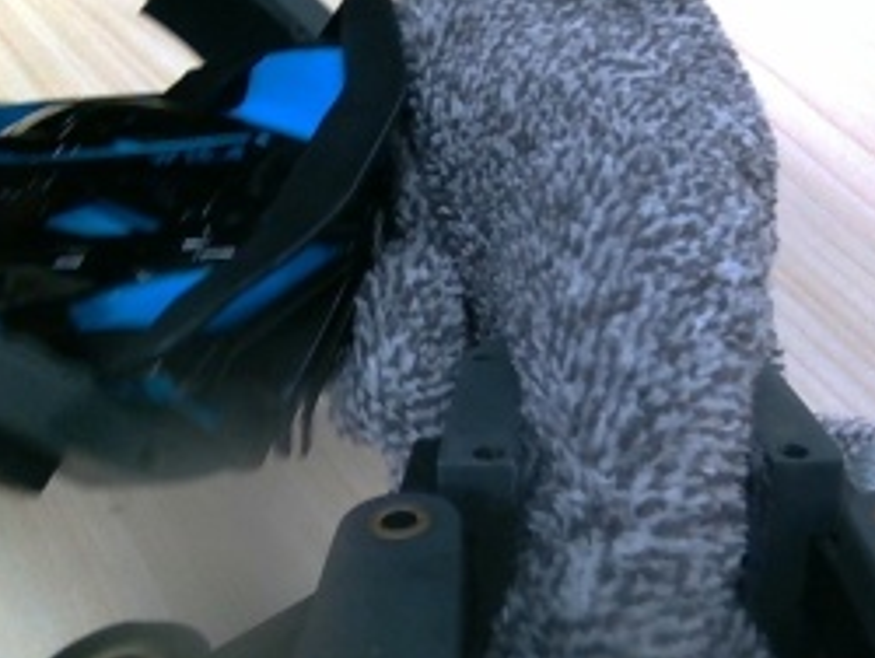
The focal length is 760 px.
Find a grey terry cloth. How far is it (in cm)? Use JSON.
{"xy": [586, 243], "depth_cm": 8.2}
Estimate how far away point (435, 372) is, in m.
0.096
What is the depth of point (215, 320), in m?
0.090
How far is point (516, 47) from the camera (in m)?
0.088
